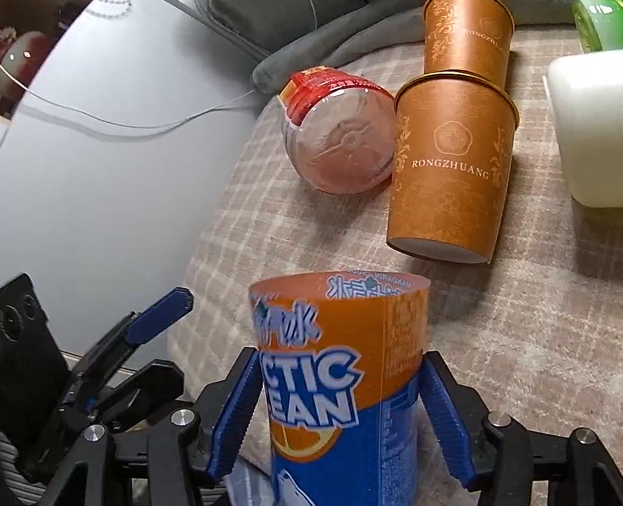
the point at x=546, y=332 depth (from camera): 11.3 cm
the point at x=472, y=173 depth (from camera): 12.5 cm
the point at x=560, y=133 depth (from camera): 9.2 cm
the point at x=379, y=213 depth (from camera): 21.6 cm
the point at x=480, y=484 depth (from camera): 5.3 cm
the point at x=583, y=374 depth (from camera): 9.2 cm
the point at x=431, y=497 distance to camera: 11.6 cm
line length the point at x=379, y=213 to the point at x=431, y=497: 18.2 cm
